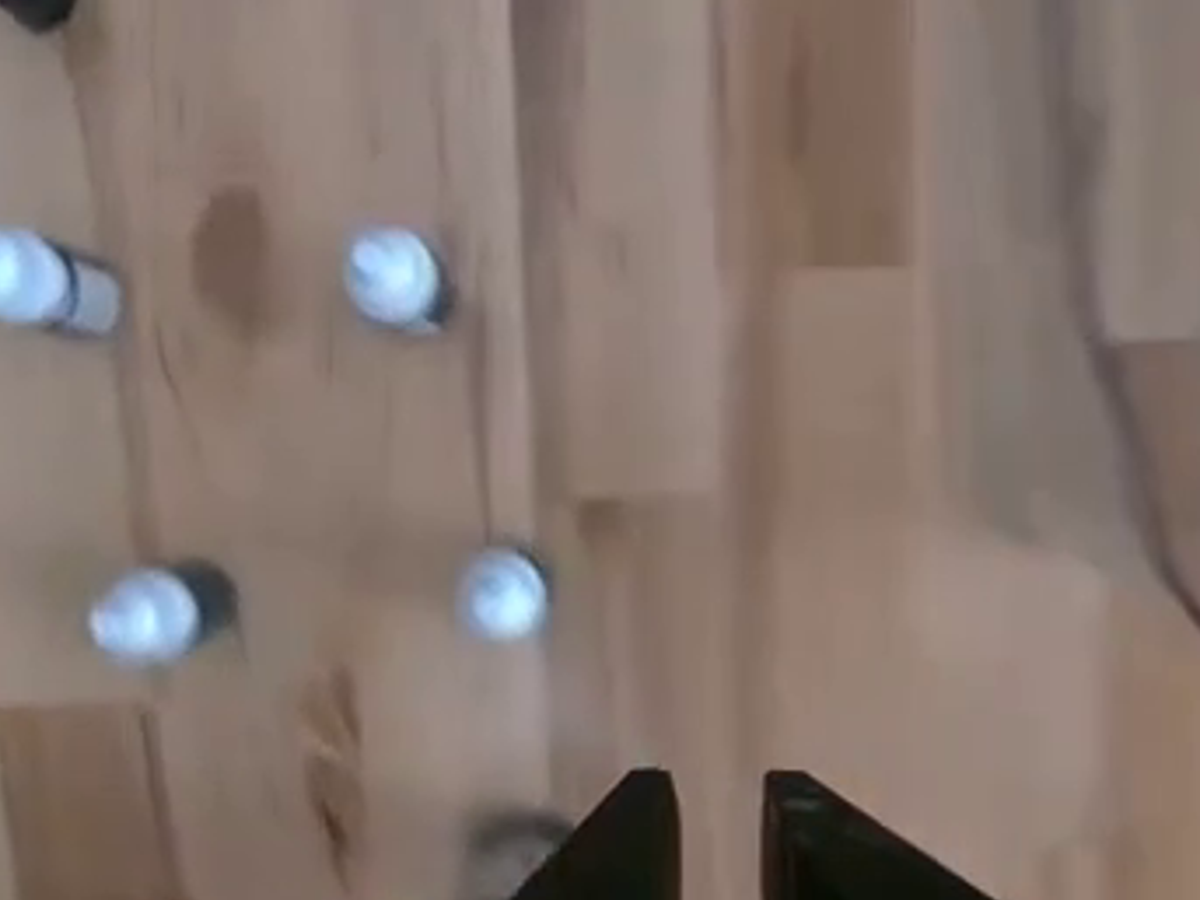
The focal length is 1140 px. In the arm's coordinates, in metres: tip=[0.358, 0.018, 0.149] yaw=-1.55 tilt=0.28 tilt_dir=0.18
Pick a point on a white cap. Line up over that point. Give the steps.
White cap: at (148, 621)
Spot straight below the gripper: (696, 646)
Offset right in the image ~ -0.111 m
Offset up in the image ~ 0.008 m
Image right, in the arm's axes = (cos(yaw), sin(yaw)) = (cos(-1.55), sin(-1.55)) = (0.021, -1.000)
Image up, in the arm's axes = (-sin(yaw), cos(yaw)) = (1.000, 0.021)
Move = offset right * image right + offset up * image up = -0.111 * (0.021, -1.000) + 0.008 * (1.000, 0.021) = (0.006, 0.111) m
Goal = tip + move = (0.358, 0.018) + (0.006, 0.111) = (0.364, 0.129) m
Length of the move = sqrt(0.006**2 + 0.111**2) = 0.111 m
Lined up to begin with (within 0.02 m)? 0.111 >= 0.02, so no
